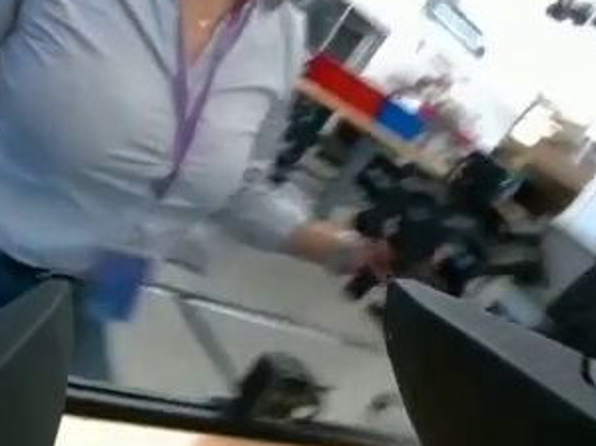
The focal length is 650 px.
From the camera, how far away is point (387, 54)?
4125 mm

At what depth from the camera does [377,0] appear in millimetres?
4006

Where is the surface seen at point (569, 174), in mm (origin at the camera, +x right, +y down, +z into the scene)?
(1591, -300, 4235)

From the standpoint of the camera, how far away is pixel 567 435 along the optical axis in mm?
73

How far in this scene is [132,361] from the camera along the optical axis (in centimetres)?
209.0

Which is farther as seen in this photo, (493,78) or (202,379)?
(493,78)

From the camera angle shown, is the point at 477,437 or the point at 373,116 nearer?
the point at 477,437

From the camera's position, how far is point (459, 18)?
13.264 ft

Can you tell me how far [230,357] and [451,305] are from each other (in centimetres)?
255.6

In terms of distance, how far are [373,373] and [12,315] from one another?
347.5cm

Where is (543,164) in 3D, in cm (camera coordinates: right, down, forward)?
(145.1, -36.2, 424.6)

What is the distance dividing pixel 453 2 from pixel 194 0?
368.2 centimetres

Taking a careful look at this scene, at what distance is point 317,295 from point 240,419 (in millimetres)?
3526

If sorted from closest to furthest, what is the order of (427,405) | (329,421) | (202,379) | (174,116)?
(427,405) → (329,421) → (174,116) → (202,379)

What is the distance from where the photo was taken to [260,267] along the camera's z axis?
3799mm

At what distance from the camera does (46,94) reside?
0.593m

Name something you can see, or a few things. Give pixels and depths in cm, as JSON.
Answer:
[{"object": "person", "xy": [122, 84], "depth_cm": 61.7}]

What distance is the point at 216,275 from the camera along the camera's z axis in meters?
3.268
